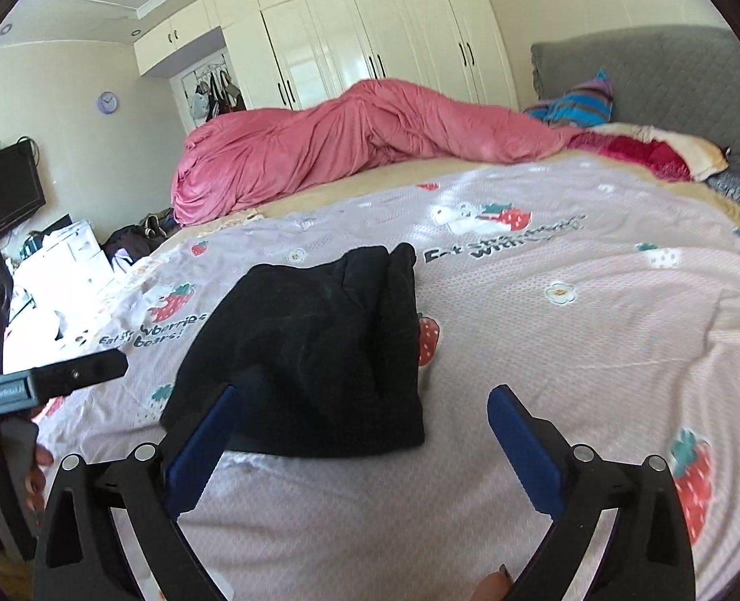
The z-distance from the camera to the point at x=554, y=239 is 328 mm.
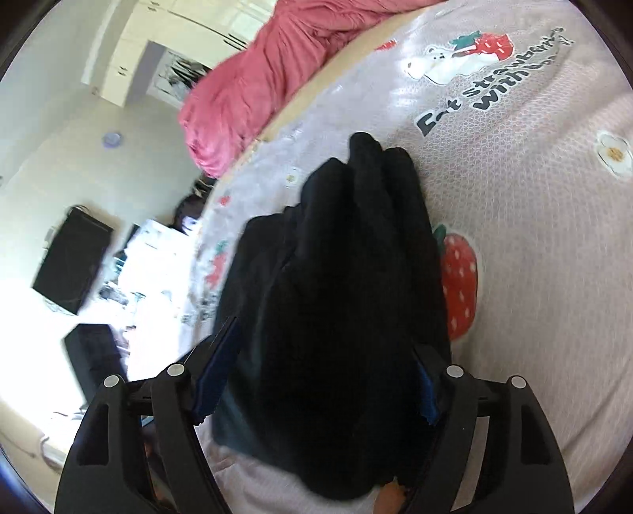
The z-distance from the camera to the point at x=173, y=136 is 2332 mm.
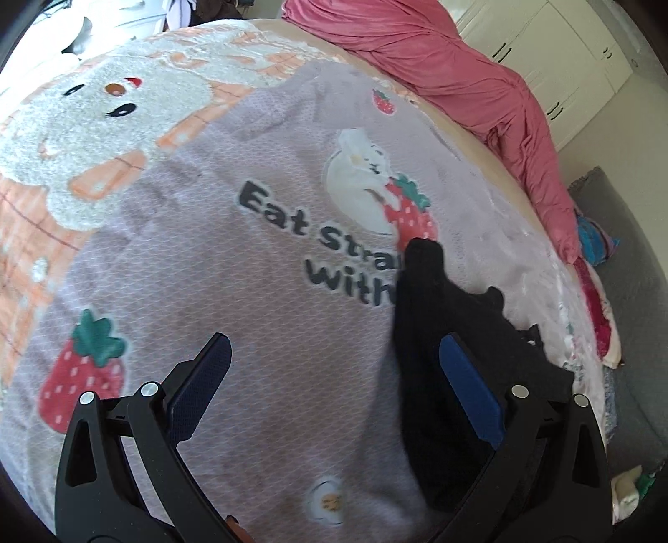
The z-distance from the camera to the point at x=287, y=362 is 131 mm.
